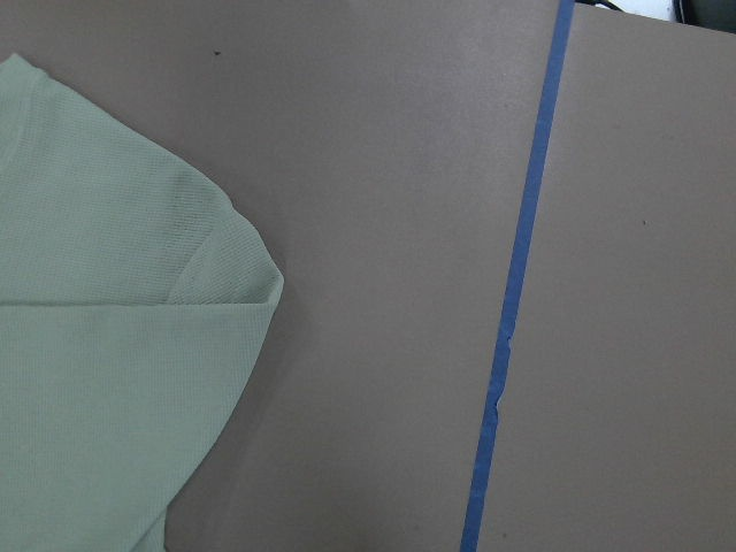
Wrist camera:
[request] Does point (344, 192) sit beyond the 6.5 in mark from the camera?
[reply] Yep.
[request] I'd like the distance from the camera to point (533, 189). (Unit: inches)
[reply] About 13.5 in.
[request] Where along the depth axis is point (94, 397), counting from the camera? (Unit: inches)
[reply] About 12.7 in.
